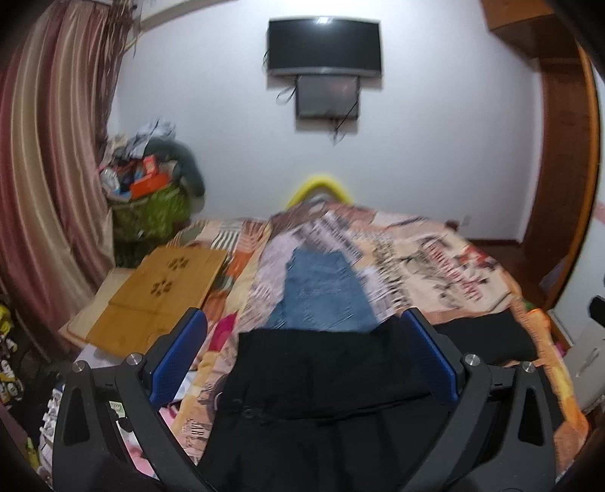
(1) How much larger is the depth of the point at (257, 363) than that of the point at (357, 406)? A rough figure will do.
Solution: Around 10 centimeters deeper.
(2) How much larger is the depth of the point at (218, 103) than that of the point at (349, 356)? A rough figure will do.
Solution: Around 96 centimeters deeper.
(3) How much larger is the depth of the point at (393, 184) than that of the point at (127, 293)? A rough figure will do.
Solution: Around 98 centimeters deeper.
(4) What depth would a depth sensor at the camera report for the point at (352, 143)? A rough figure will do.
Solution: Close to 143 centimeters.
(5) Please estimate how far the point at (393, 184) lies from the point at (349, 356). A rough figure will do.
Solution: Estimated: 147 centimeters.
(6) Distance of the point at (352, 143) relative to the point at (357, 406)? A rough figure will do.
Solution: Approximately 150 centimeters.
